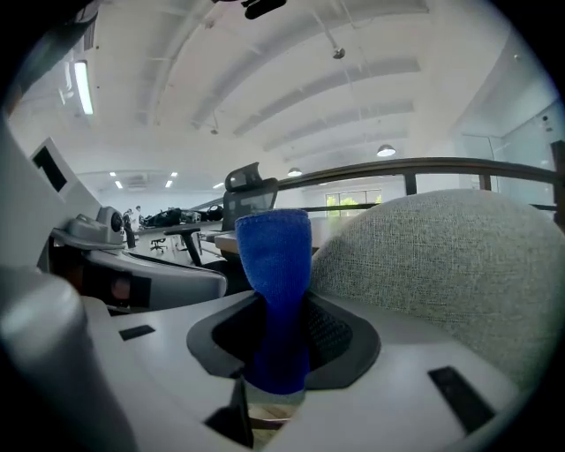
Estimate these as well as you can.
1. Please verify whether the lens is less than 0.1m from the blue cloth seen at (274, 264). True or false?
True
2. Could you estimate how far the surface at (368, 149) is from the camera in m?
4.53m
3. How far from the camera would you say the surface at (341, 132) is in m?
3.88m
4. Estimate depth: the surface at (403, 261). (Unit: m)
0.07m
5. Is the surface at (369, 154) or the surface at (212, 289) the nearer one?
The surface at (212, 289)
